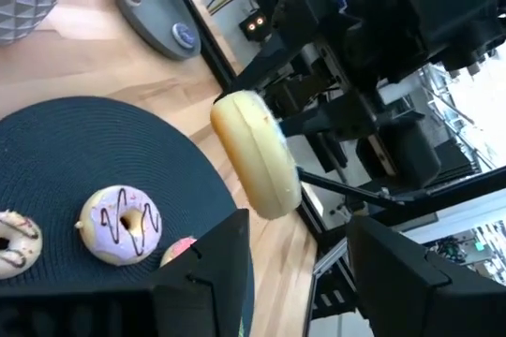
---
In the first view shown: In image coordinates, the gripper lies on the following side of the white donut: right.
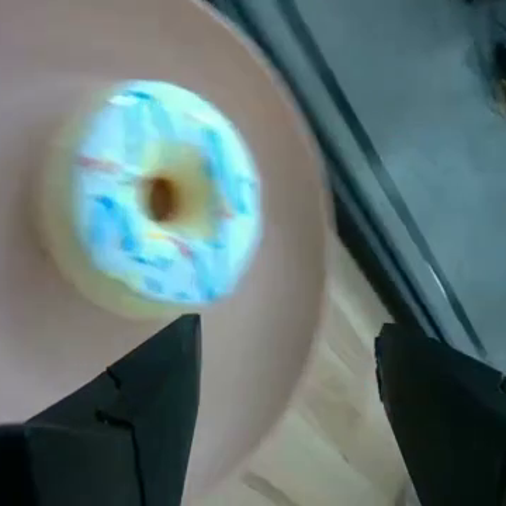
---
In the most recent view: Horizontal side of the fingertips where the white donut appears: left
